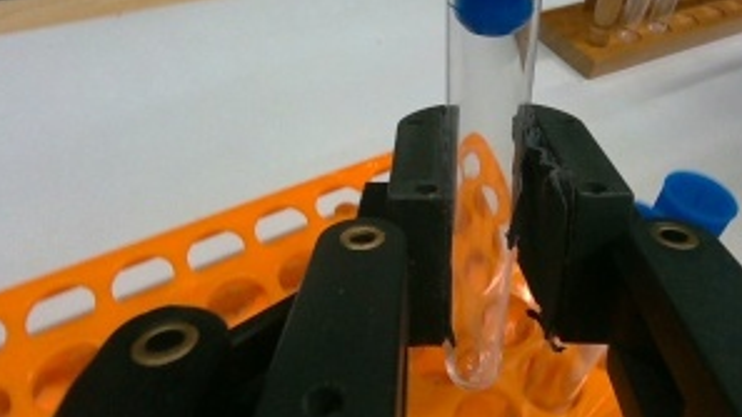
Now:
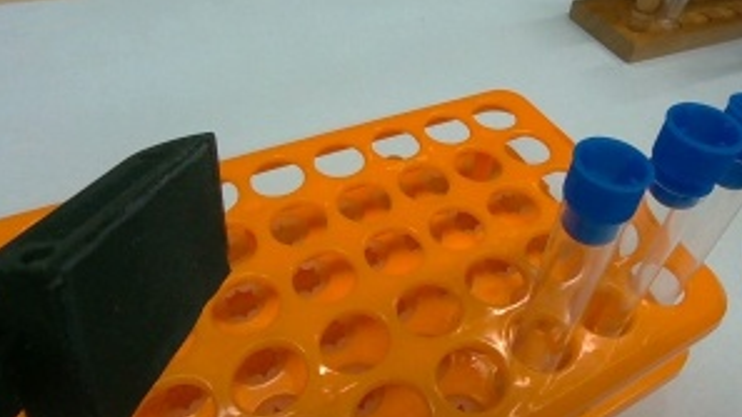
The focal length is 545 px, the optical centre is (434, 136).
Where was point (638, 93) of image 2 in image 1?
[597, 112]
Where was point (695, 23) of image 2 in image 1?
[655, 33]
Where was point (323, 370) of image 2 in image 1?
out of view
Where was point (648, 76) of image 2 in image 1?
[608, 91]
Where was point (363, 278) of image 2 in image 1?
hidden
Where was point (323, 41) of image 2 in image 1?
[275, 71]
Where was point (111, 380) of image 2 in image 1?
on the gripper
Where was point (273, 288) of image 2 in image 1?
hidden
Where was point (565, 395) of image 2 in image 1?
out of view
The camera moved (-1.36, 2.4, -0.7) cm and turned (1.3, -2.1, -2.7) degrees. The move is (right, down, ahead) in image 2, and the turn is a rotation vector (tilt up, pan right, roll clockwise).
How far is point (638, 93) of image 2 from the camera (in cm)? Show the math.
Same point in image 1: (597, 112)
Lens distortion: small
With the camera's turn undone = (597, 112) rotated by (-1.3, 2.1, 2.7) degrees = (620, 132)
Disparity in y = 132 - 93 = 39 px
Pixels from centre = 132 - 136 = -4 px
Depth = (focal length * move down - pixels from centre * move ahead) / disparity = (545 * 2.4 - (-4) * (-0.7)) / 39 = (1308 - 2.8) / 39 = 1305.2 / 39 = 33.5 cm
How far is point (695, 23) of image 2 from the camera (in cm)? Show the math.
Same point in image 1: (655, 33)
Lens distortion: small
With the camera's turn undone = (655, 33) rotated by (-1.3, 2.1, 2.7) degrees = (682, 55)
Disparity in y = 55 - 23 = 32 px
Pixels from centre = 55 - 136 = -81 px
Depth = (focal length * move down - pixels from centre * move ahead) / disparity = (545 * 2.4 - (-81) * (-0.7)) / 32 = (1308 - 56.7) / 32 = 1251.3 / 32 = 39.1 cm
